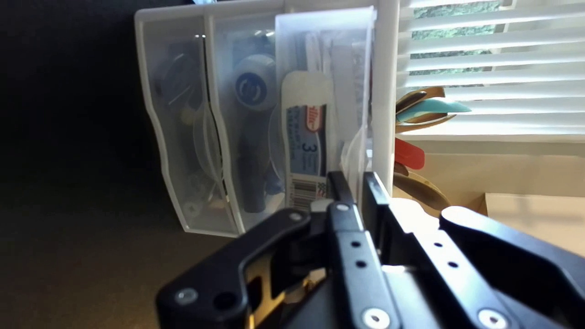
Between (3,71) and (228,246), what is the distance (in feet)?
0.479

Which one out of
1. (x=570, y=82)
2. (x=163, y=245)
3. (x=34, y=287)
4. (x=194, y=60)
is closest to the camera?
(x=34, y=287)

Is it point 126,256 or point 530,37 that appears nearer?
point 126,256

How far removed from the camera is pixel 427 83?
1234 millimetres

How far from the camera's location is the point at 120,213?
0.752 ft

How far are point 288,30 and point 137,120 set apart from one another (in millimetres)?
131

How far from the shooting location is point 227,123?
0.234 metres

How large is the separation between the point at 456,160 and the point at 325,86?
164.4 centimetres

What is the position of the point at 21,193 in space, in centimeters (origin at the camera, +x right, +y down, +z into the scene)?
(-13.7, 1.4, 16.8)

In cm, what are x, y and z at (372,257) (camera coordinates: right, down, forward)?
(2.2, 2.5, 9.3)

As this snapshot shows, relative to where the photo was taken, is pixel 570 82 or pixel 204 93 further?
pixel 570 82

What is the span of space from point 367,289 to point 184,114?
0.219 metres

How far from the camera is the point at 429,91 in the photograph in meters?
0.528

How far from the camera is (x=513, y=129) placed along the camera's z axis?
53.41 inches

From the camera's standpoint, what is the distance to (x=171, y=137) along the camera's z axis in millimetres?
261

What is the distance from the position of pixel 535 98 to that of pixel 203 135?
4.467ft

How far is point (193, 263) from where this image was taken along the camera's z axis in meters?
0.315

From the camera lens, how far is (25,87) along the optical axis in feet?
0.551

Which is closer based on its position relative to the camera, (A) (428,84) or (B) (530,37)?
(B) (530,37)

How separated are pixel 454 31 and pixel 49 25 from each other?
45.14 inches

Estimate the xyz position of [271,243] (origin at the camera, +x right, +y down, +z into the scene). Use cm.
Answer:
(-0.7, 2.5, 10.6)

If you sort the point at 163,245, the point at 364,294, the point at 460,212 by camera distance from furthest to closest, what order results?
the point at 163,245 > the point at 460,212 > the point at 364,294

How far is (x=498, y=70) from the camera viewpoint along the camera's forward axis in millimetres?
1148
